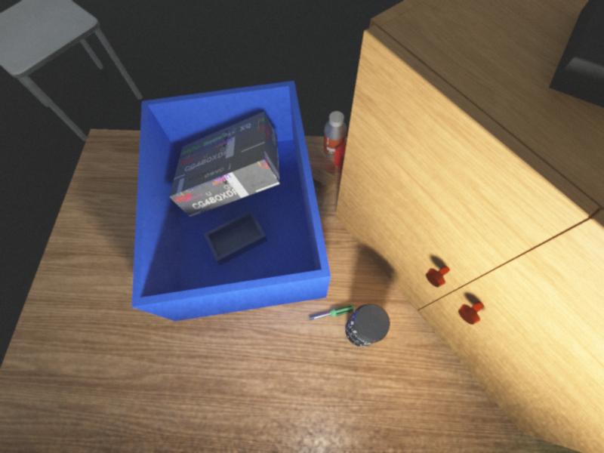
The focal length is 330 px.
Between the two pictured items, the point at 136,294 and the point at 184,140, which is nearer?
the point at 136,294

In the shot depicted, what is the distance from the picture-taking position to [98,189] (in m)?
0.77

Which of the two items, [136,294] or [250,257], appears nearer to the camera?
[136,294]

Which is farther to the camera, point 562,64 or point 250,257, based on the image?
point 250,257

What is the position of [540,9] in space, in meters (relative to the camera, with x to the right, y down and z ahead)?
(0.236, -0.215, 0.330)

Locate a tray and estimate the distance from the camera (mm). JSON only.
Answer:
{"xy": [235, 237], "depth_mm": 710}

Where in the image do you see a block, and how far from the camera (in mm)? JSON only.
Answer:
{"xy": [322, 179], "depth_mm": 733}

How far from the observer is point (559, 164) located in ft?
0.85

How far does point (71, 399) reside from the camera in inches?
23.74

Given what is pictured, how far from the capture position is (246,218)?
71.0 centimetres

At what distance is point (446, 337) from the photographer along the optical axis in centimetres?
59.6

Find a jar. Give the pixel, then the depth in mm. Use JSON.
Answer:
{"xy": [368, 325], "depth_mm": 510}

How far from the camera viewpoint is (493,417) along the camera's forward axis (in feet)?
1.88

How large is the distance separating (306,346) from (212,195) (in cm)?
33.7

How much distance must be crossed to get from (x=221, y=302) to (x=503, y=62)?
0.49 metres

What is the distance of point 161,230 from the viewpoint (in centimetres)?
62.3

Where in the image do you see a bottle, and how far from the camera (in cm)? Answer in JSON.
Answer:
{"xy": [334, 134], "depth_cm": 71.2}

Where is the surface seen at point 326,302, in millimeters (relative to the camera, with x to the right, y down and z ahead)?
(48, 150, 658)

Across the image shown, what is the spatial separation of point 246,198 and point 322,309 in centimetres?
29.4

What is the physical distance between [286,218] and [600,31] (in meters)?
0.55

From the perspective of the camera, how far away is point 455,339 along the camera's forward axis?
0.57 metres
